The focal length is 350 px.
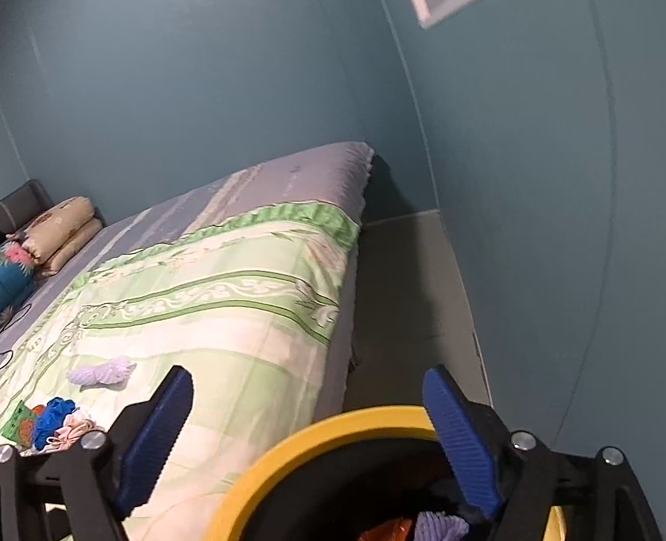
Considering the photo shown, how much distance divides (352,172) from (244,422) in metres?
1.068

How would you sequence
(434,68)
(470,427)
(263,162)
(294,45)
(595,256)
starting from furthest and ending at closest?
(263,162) > (294,45) > (434,68) > (595,256) > (470,427)

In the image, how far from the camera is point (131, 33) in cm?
133.7

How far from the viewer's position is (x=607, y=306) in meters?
0.200

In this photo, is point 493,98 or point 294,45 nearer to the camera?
point 493,98

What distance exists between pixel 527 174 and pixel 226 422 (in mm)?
440

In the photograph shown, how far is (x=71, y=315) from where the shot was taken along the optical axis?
2.665 ft

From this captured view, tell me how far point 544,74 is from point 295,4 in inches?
60.04

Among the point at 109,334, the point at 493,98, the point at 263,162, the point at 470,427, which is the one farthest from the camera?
the point at 263,162

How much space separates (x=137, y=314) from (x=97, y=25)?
1888 millimetres

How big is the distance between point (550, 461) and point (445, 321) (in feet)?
3.555

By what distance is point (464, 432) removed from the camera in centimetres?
8.3

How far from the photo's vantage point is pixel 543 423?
0.367m

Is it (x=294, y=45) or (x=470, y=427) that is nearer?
(x=470, y=427)

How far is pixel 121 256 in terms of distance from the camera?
1.181 m

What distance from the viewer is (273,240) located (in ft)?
2.329

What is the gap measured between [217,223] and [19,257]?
127.7 centimetres

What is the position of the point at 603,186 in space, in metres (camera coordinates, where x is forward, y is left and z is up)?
(0.179, -0.184, 0.056)

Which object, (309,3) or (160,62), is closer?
(309,3)

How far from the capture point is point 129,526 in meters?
0.244

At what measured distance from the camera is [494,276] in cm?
64.9

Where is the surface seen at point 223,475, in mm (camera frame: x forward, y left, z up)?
(308, 112, -215)

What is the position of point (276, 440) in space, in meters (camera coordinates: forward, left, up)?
(0.369, 0.064, -0.198)
